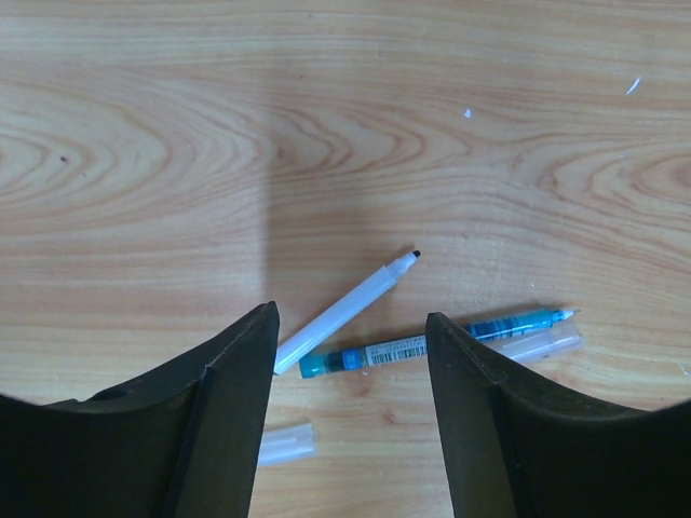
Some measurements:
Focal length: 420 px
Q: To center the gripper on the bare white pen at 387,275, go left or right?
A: Right
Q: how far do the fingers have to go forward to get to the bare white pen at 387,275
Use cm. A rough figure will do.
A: About 3 cm
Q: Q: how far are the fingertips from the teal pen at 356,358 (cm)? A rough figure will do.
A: About 4 cm
